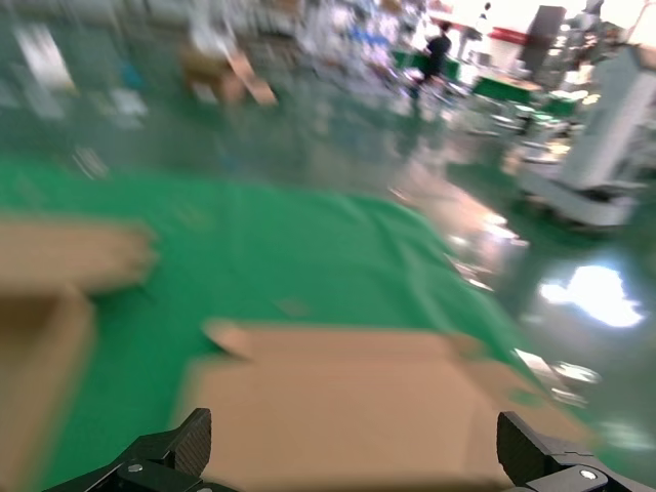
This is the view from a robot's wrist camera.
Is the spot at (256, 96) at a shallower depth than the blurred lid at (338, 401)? no
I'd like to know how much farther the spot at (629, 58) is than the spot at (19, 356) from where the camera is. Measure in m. 2.08 meters
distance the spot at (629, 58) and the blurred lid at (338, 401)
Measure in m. 3.07 meters
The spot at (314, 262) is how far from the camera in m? 0.58 meters
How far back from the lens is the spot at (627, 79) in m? 2.45 meters
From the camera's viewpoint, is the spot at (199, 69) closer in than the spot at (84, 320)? no
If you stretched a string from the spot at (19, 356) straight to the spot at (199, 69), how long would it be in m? 4.13 meters
